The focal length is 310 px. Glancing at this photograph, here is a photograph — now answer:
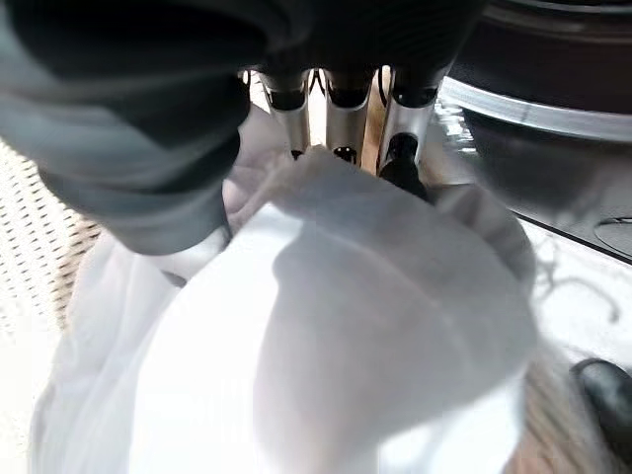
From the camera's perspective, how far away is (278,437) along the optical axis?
0.286 feet

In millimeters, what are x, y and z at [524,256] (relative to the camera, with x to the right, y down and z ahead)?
(81, 2, 114)

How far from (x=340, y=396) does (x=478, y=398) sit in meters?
0.038

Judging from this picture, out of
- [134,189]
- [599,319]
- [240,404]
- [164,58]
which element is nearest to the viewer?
[164,58]

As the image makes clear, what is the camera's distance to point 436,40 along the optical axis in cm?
6.7

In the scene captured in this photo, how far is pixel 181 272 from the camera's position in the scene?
0.309 feet

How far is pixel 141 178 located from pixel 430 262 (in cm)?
7.9

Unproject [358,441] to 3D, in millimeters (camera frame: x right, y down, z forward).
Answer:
(15, 50, 83)

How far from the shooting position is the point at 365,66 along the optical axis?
7.2cm

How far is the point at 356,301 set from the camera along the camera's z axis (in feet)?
0.306

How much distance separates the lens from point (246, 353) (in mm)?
94

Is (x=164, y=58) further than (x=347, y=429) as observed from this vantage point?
No

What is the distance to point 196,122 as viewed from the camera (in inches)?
2.29

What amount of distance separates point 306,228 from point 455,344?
0.177ft

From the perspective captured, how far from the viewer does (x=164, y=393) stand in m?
0.093

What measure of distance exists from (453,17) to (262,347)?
92 mm

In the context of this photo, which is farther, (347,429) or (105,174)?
(347,429)

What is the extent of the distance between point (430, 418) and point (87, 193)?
100 mm

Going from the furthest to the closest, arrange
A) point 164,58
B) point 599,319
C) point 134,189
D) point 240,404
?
point 599,319 > point 240,404 > point 134,189 > point 164,58

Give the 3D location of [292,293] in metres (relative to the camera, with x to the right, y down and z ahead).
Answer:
(-0.003, 0.013, 0.095)

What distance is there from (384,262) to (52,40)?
3.30 inches

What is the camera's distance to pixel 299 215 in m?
0.100

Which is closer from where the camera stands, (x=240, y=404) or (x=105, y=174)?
(x=105, y=174)
